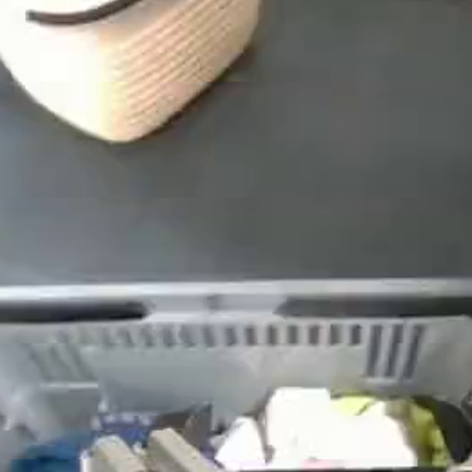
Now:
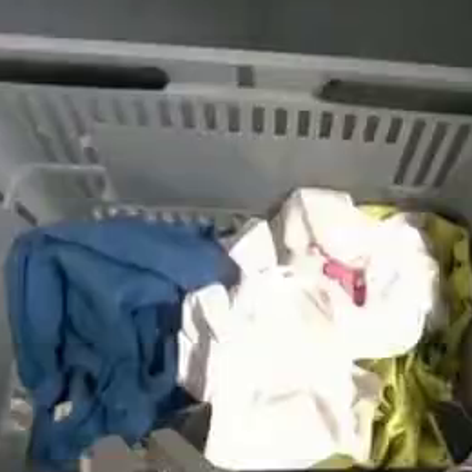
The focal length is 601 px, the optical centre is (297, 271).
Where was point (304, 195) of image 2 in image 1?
[282, 394]
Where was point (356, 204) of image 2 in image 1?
[334, 397]
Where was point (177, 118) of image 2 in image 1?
[159, 340]
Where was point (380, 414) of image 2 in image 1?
out of view
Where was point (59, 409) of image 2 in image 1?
out of view
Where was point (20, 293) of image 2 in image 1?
out of view
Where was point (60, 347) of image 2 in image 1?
out of view
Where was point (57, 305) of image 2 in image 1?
out of view
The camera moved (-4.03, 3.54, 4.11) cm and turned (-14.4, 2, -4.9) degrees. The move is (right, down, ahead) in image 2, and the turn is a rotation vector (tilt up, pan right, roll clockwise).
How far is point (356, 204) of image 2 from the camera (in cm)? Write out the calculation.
In image 1: (334, 397)
Lens distortion: small
Without the rotation = (334, 397) rotated by (14.4, -2, 4.9) degrees = (308, 246)
Shift in x = 308 - 356 = -48 px
Pixels from centre = 308 - 297 = 11 px
Depth = (focal length * move right - pixels from centre * move ahead) / shift = (601 * (-4.03) - 11 * 4.11) / (-48) = (-2422.03 - 45.21) / (-48) = -2467.24 / (-48) = 51.4 cm
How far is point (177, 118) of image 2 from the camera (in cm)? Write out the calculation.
In image 1: (159, 340)
Lens distortion: small
Without the rotation = (159, 340) rotated by (14.4, -2, 4.9) degrees = (137, 175)
Shift in y = 175 - 118 = 57 px
Pixels from centre = 175 - 271 = -96 px
Depth = (focal length * move down - pixels from centre * move ahead) / shift = (601 * 3.54 - (-96) * 4.11) / 57 = (2127.54 - (-394.56)) / 57 = 2522.1 / 57 = 44.2 cm
